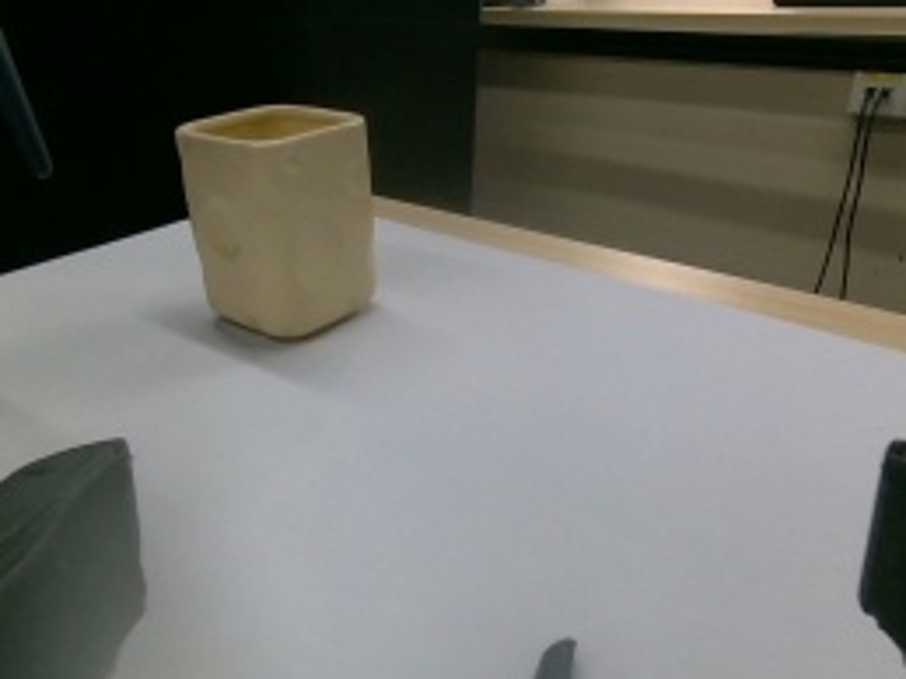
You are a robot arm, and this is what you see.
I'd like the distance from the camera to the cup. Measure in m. Approximately 0.382 metres
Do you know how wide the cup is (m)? Approximately 0.097 metres
